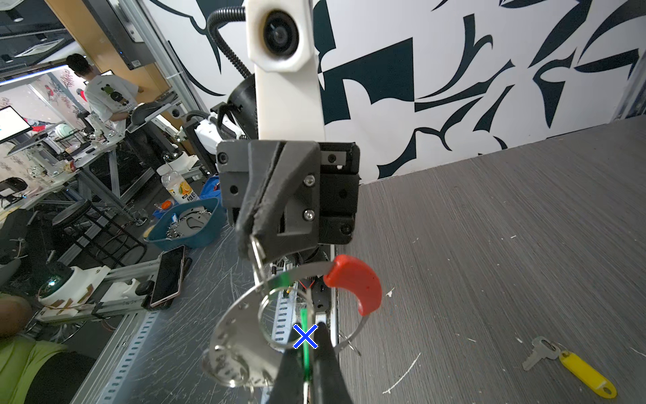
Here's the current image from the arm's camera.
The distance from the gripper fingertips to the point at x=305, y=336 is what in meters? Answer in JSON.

{"answer_m": 0.015}

